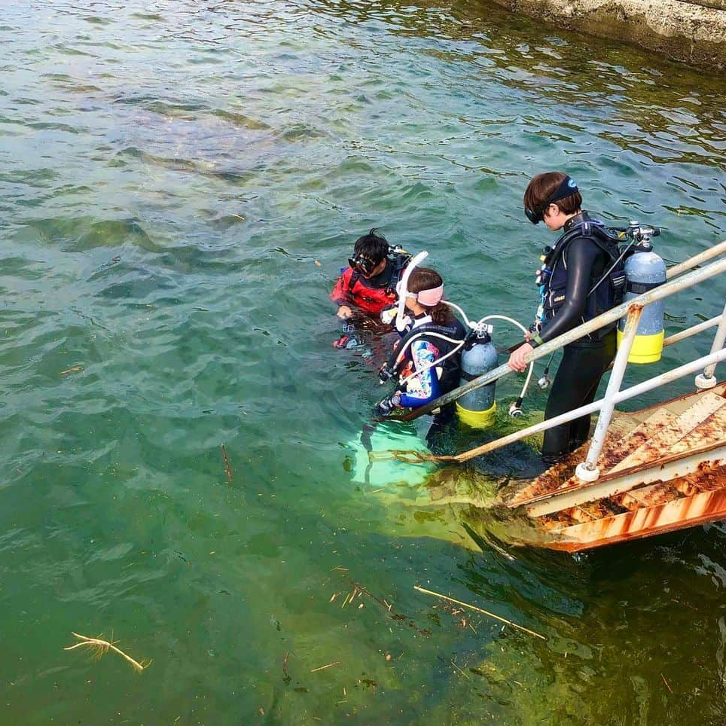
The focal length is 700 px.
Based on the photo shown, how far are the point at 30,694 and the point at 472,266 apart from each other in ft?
22.1

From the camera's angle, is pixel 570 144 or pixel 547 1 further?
pixel 547 1

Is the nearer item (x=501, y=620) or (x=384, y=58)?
(x=501, y=620)

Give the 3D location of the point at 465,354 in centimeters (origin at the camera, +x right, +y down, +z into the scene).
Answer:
(82, -7, 555)

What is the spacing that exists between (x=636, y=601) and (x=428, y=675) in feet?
5.30

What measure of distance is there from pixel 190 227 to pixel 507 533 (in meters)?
6.14

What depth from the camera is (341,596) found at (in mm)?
4843

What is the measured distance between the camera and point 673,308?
8308 millimetres

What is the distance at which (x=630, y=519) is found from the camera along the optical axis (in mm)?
4687

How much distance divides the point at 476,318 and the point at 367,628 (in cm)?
428

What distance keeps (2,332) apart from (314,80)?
10.0 m

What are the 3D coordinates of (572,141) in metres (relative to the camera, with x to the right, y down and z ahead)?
(3.74, -3.96, 12.53)

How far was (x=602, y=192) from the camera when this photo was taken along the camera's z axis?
1072cm

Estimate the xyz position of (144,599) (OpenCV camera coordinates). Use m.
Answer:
(-1.49, 1.61, 4.75)

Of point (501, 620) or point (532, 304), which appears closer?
point (501, 620)

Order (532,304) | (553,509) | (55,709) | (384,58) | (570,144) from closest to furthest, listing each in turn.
1. (55,709)
2. (553,509)
3. (532,304)
4. (570,144)
5. (384,58)

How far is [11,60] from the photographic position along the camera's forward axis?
14.3 meters

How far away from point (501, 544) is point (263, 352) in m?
3.26

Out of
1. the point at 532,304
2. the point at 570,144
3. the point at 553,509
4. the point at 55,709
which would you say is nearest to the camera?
the point at 55,709

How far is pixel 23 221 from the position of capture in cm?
893

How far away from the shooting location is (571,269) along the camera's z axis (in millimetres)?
4662

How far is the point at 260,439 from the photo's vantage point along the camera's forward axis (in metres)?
6.23

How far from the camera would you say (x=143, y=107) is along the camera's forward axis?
13.0 meters
